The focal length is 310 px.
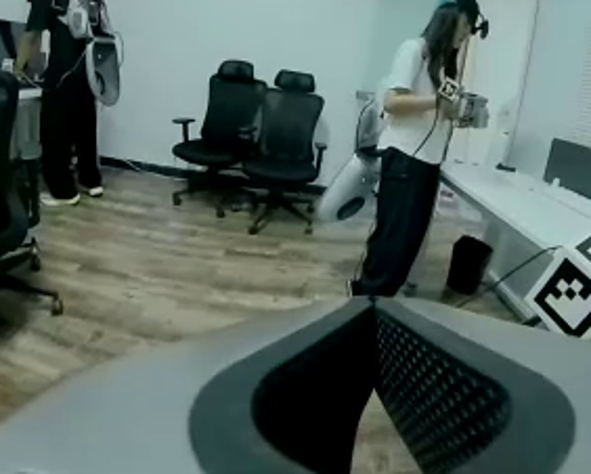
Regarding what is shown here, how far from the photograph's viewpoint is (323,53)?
240.5cm

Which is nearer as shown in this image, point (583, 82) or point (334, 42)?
point (583, 82)

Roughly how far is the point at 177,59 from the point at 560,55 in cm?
294.3

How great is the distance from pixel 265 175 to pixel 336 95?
1056 millimetres

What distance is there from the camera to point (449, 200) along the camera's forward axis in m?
2.857

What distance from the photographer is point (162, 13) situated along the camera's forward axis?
2328mm

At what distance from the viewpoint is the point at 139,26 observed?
2.383 m

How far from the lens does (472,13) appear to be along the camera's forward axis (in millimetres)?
1013

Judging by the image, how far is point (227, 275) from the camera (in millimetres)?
1846

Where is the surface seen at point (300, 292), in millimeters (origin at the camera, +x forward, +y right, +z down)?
(1777, 25, 299)

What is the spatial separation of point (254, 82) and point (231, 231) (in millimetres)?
1256

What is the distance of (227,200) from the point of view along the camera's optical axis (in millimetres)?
2722

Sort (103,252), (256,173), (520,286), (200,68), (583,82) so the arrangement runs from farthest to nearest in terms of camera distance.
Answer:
(200,68) > (256,173) > (103,252) > (520,286) > (583,82)

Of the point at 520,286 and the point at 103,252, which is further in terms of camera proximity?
the point at 103,252

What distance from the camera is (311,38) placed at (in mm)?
2356

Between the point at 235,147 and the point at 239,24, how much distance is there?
108.4 cm

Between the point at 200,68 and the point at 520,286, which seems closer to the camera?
the point at 520,286

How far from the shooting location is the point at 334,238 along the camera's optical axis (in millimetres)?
2359

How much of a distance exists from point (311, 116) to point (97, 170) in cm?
177.4

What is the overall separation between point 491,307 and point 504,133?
1.143 meters

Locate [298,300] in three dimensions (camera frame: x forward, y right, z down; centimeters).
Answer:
(172.1, 1.2, 33.3)

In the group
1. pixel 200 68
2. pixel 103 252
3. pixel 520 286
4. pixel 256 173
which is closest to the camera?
pixel 520 286

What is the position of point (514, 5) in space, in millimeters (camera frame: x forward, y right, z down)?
(1422, 1471, -1549)
